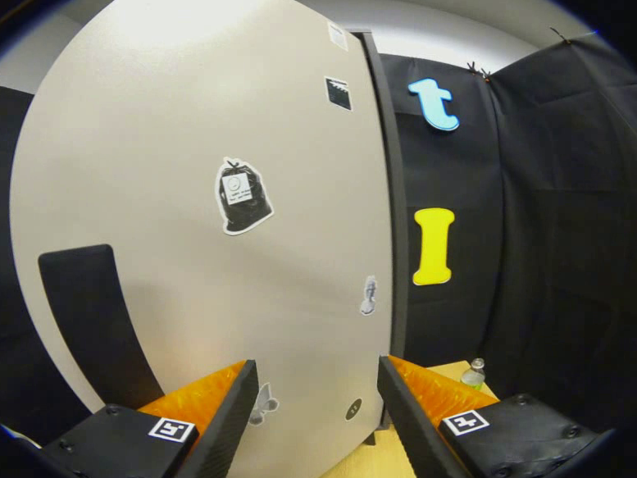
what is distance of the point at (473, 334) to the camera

Roughly 903 millimeters.

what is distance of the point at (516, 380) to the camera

Roughly 697 millimeters.

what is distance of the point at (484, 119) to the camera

Roughly 797 millimeters.

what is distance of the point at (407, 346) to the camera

Roughly 888 millimeters.

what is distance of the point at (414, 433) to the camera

Roughly 71 millimeters.

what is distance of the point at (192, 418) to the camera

Roughly 73 millimeters.

